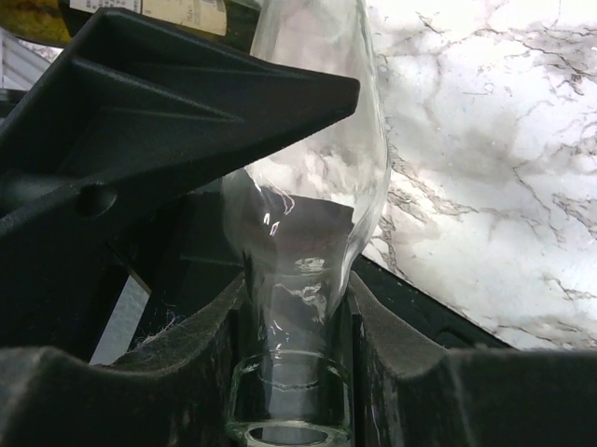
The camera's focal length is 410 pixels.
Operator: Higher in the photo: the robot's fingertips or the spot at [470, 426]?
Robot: The robot's fingertips.
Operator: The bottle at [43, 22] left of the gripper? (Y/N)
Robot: Y.
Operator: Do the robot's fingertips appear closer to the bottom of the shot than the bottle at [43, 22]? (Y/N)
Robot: Y.
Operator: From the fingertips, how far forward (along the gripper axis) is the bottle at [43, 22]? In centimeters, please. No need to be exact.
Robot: 17
